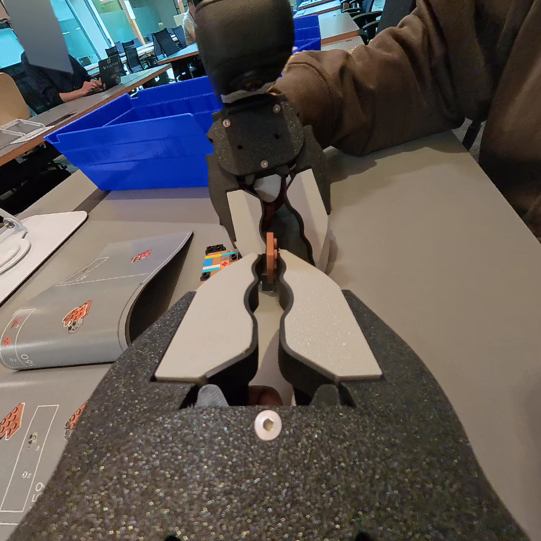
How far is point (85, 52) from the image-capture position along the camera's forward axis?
14.147 feet

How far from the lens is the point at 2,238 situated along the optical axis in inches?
14.68

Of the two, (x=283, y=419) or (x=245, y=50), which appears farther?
(x=245, y=50)

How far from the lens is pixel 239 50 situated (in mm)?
98

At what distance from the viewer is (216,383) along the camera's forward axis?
6.6 centimetres

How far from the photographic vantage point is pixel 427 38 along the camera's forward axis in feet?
0.820

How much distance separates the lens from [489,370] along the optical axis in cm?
14.1

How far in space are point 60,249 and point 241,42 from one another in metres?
0.386

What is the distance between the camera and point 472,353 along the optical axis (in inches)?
5.83

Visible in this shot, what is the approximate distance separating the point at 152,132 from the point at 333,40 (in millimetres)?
1683

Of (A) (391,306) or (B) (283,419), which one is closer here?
(B) (283,419)

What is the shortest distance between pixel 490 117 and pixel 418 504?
1.199 feet

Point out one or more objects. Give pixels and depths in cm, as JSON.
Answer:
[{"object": "grey table", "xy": [410, 263], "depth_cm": 20.1}, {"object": "orange plate", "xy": [271, 248], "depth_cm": 11.5}, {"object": "curled grey instruction booklet", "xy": [102, 292], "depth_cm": 20.2}, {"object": "white board", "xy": [44, 234], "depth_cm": 36.4}]

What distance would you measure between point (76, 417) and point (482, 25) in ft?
1.632

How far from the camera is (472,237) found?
0.670 ft

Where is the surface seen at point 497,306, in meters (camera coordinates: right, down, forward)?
(0.163, 0.026, 0.163)

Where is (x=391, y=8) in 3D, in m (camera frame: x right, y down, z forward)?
(0.434, -0.938, 0.812)

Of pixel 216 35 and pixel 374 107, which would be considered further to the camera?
pixel 374 107
